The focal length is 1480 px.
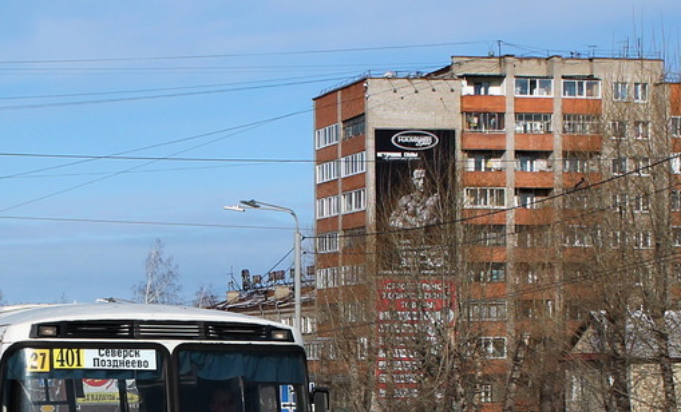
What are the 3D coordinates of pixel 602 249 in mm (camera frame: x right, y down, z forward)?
(8717, 1482, 50456)

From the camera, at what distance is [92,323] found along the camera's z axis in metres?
9.72

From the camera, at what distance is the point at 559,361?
2050 inches

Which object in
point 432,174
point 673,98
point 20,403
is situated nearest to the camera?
point 20,403

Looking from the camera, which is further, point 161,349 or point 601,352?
point 601,352

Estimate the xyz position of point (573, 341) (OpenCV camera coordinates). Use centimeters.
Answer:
(806, 475, 5224)

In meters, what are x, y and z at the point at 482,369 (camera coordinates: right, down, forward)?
(4.98, 5.79, 52.59)

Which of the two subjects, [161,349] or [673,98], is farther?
[673,98]

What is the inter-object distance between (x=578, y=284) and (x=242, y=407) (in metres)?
42.6

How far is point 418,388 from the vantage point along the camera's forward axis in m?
53.2

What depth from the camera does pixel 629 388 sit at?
163 ft

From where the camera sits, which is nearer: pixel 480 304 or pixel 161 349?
pixel 161 349

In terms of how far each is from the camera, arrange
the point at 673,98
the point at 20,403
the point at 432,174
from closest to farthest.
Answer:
the point at 20,403
the point at 673,98
the point at 432,174

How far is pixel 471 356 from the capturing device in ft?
172

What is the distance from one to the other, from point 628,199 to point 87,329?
137 ft

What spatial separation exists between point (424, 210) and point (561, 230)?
5208 millimetres

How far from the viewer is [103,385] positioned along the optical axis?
9.57 m

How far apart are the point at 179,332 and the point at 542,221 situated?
150ft

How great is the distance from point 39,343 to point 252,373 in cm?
148

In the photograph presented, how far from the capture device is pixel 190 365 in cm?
981

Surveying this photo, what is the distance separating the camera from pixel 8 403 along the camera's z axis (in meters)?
9.35

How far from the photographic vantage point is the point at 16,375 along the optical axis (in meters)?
9.41

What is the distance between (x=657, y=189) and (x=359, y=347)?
12.5m
